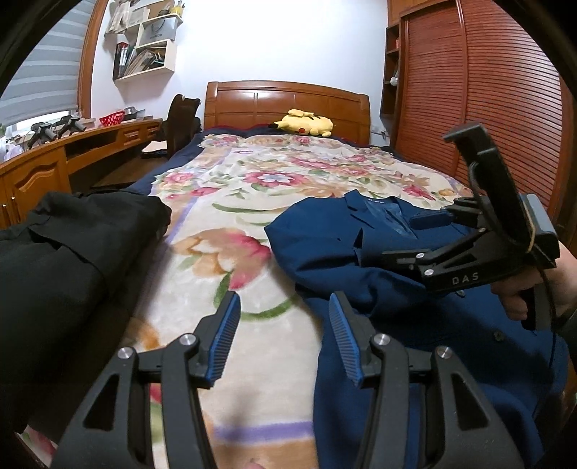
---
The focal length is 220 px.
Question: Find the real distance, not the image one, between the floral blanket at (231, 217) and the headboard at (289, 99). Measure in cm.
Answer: 165.9 centimeters

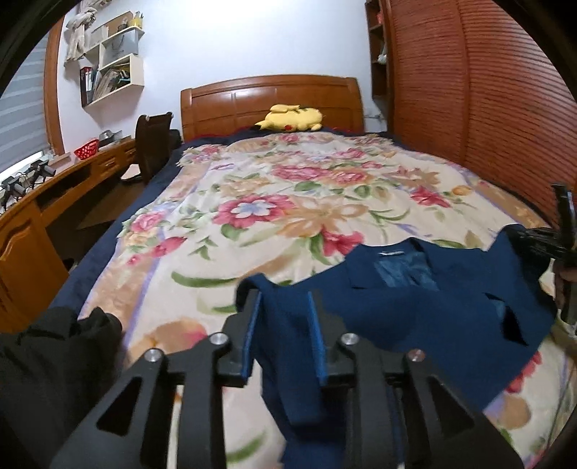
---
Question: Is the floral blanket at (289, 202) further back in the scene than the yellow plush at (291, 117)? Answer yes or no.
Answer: no

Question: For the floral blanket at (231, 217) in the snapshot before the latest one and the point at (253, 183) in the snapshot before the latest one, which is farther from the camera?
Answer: the point at (253, 183) in the snapshot before the latest one

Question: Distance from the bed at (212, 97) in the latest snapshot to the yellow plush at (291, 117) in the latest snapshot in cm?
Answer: 66.5 centimeters

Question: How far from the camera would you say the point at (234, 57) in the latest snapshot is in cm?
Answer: 130.0 centimeters

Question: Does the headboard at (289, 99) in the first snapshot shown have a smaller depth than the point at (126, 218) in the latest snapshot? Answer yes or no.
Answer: no

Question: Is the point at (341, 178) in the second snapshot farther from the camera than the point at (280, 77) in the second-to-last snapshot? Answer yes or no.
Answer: no

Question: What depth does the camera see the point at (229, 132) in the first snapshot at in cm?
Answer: 147.4 centimeters

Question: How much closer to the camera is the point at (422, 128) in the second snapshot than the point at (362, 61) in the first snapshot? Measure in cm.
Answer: 43.4 centimeters

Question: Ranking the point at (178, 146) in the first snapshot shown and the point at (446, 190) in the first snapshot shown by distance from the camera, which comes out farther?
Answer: the point at (178, 146) in the first snapshot shown

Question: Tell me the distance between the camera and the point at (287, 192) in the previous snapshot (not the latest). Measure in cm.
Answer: 58.1 centimeters

